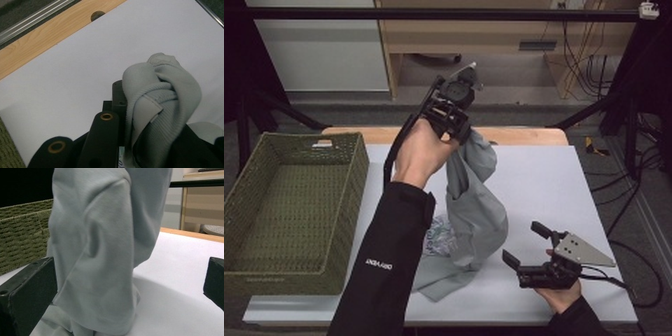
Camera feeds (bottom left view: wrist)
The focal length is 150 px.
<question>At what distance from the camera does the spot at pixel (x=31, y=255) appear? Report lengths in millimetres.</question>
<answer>399 mm.</answer>
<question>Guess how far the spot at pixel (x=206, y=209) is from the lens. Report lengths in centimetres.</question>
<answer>122.3 cm from the camera.</answer>
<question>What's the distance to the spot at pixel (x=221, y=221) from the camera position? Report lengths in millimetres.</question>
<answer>1187 mm or so.</answer>
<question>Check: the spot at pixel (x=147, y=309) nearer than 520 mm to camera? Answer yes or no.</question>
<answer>yes</answer>
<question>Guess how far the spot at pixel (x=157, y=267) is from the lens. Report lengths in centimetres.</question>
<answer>That's 31.2 cm.</answer>
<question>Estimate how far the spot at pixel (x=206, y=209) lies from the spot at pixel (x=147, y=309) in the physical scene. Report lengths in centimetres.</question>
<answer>They're about 131.5 cm apart.</answer>
